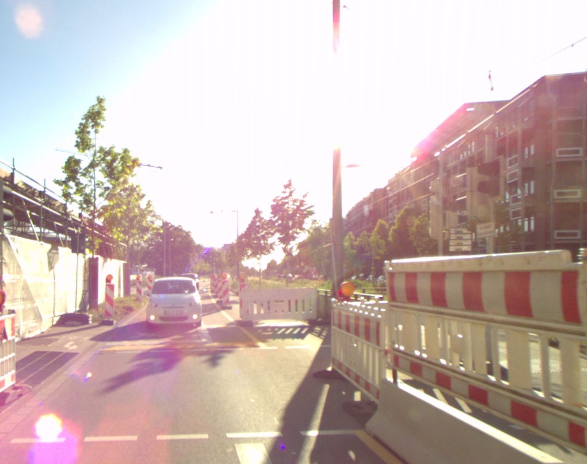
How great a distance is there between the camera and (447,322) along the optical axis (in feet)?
11.9

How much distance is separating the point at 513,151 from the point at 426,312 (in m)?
62.3

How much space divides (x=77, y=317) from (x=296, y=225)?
12.4m

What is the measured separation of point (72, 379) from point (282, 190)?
1789cm

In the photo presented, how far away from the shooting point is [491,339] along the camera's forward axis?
3.21m

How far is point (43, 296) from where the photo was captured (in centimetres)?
1107

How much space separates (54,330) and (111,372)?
6137 mm

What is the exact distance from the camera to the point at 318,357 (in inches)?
357

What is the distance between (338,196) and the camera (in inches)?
566

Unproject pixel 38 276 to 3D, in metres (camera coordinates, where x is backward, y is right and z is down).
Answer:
(-10.65, -6.52, 1.07)

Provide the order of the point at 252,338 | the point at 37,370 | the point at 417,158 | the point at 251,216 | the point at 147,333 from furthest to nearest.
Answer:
the point at 417,158
the point at 251,216
the point at 147,333
the point at 252,338
the point at 37,370

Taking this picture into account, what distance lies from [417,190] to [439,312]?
84.3m

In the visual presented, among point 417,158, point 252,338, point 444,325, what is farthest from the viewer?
point 417,158

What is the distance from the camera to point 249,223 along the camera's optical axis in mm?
33948

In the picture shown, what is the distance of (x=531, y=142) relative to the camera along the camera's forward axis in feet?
188

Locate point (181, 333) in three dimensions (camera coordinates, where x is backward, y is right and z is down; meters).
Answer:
(-12.48, -3.19, 2.82)

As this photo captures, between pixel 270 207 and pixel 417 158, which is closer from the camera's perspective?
pixel 270 207

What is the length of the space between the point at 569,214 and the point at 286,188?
135 ft

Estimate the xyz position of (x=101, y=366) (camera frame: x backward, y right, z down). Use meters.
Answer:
(-7.81, -3.56, 2.46)

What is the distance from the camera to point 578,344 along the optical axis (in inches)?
95.2

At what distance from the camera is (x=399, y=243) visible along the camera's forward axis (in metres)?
66.4

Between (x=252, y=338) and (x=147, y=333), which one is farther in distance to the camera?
(x=147, y=333)

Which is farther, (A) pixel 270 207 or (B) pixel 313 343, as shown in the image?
(A) pixel 270 207
